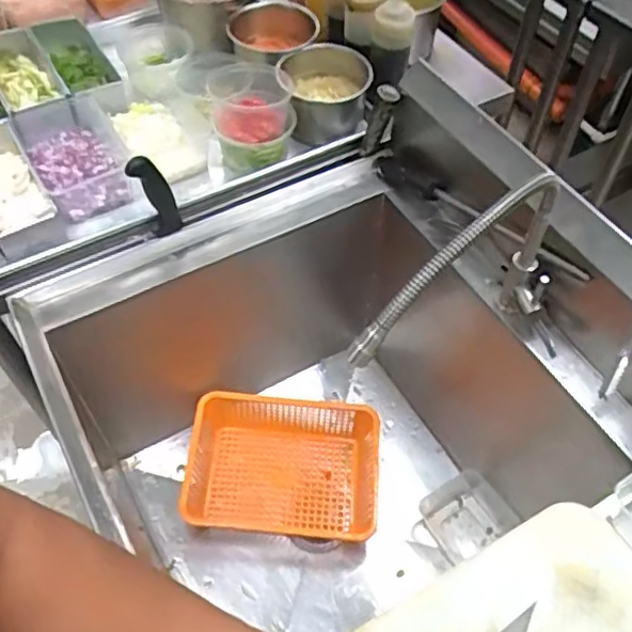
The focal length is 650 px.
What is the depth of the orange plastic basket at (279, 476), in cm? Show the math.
Opposite edges: (185, 466), (379, 466)
True size: about 32.4 cm
Size in the image = 379 - 185 = 194 px
Depth = focal length * true size / size in the image = 650 * 32.4 / 194 = 108.6 cm
